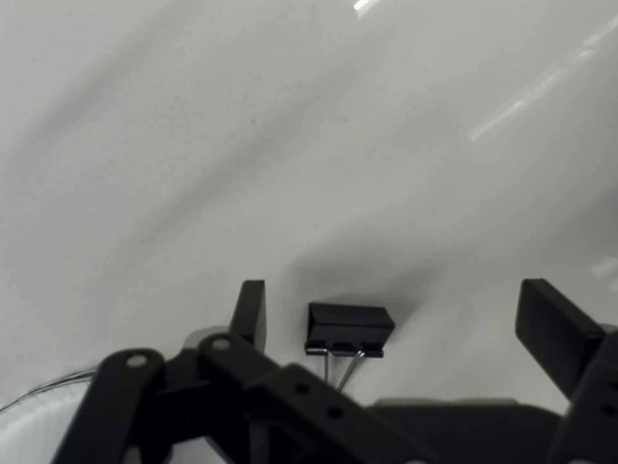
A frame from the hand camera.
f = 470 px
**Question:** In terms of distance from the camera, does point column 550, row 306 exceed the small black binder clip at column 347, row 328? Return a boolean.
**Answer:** False

